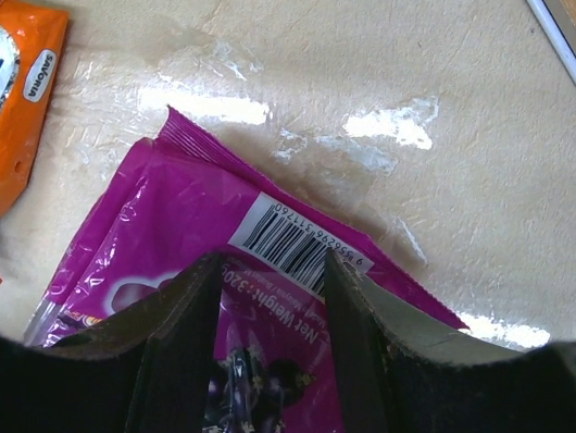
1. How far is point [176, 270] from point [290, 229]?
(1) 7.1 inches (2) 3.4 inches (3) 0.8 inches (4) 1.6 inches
4
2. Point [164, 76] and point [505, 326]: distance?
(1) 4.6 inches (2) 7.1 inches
2
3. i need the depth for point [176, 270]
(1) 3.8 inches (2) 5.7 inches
2
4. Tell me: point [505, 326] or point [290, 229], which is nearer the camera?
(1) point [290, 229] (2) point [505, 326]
1
